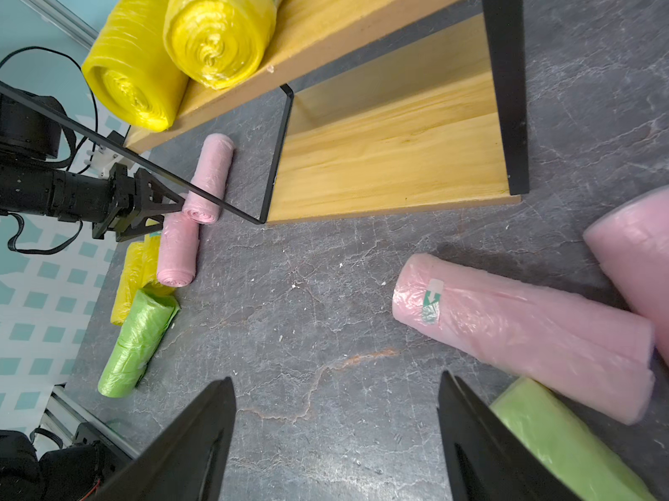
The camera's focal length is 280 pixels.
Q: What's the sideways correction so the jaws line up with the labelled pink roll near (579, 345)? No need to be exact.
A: 5 inches to the right
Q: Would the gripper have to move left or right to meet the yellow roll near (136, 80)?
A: Left
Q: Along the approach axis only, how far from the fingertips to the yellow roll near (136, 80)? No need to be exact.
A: 5 inches
